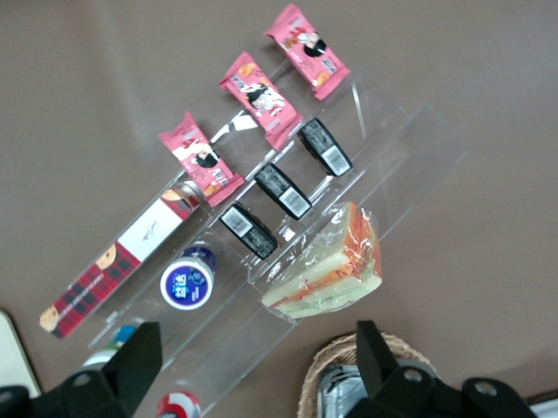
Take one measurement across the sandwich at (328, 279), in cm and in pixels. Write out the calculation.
Actual size ≈ 13.6 cm
Opposite edges: (294, 319), (374, 229)
Size in the image = sqrt((374 - 294)^2 + (319 - 229)^2) = 120 px
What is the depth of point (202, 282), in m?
0.363
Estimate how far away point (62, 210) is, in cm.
51.0
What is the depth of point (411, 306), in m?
0.564
